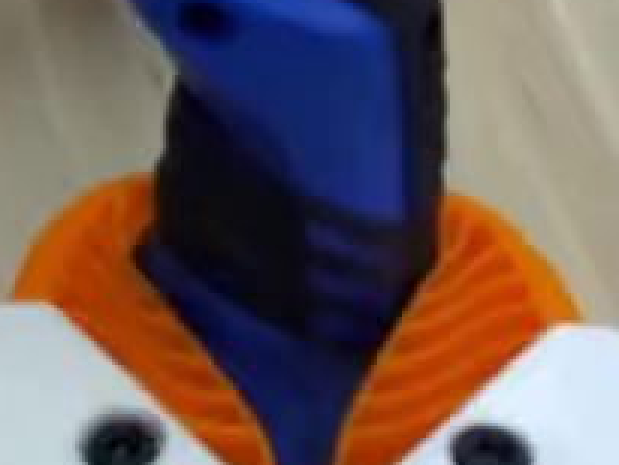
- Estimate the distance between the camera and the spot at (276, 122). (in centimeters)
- 15.5 cm
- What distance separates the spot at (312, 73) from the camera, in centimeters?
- 15.0 cm
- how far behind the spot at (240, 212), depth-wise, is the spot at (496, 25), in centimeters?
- 32.0 cm
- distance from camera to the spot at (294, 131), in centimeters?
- 15.5 cm
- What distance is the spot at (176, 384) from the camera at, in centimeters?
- 14.2 cm
